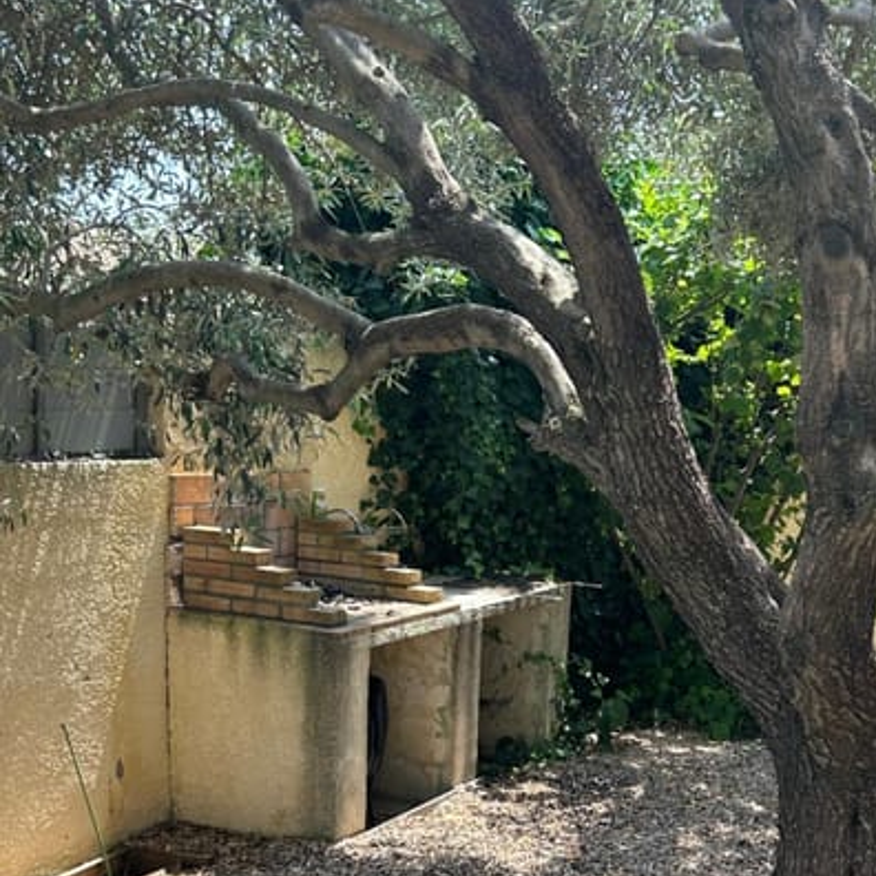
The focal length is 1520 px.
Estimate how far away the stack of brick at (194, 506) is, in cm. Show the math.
Edges: (176, 472), (176, 535)
True span: about 31.5 cm
Span in pixels = 535 - 472 = 63 px
Distance from the camera = focal length * true span / span in pixels = 1520 * 31.5 / 63 = 760.0 cm
